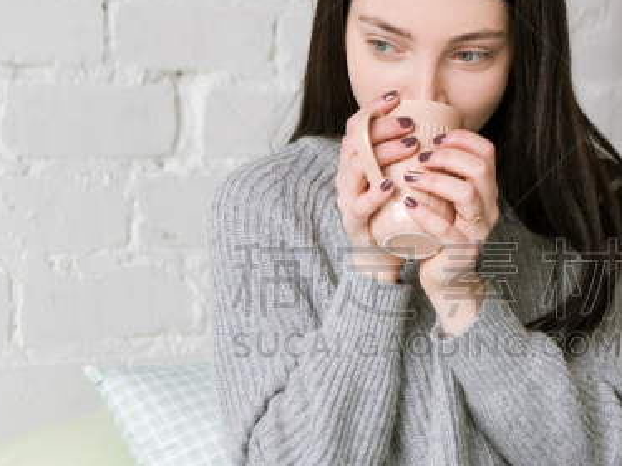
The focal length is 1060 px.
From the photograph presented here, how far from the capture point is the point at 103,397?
1.34 m

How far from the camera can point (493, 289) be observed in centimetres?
115

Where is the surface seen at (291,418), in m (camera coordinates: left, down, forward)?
(0.02, 0.17, 0.99)

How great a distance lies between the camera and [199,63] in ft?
5.37

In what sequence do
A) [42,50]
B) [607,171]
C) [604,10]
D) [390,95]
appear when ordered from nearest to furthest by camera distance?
[390,95] → [607,171] → [42,50] → [604,10]

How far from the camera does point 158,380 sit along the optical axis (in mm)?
1347

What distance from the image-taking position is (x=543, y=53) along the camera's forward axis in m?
1.14

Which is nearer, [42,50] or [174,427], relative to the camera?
[174,427]

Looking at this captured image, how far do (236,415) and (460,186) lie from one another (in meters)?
0.32

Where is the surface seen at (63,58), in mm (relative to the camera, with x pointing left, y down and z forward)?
(345, -243, 1556)

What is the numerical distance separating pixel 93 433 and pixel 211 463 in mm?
187

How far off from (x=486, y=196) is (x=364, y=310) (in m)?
0.16

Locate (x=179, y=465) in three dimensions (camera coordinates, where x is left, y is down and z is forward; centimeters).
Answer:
(15, 27, 126)

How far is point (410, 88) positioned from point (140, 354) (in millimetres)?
762

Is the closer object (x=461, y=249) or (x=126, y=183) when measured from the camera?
(x=461, y=249)

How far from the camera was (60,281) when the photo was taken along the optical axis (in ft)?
5.12

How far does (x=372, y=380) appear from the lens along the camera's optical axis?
3.25ft

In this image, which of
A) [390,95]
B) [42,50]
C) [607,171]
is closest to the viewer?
[390,95]

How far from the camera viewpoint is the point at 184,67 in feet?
5.34

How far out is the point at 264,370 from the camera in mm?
1028

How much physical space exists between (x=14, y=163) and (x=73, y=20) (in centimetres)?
22

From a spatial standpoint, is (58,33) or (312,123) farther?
(58,33)

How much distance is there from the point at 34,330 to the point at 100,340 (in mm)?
95
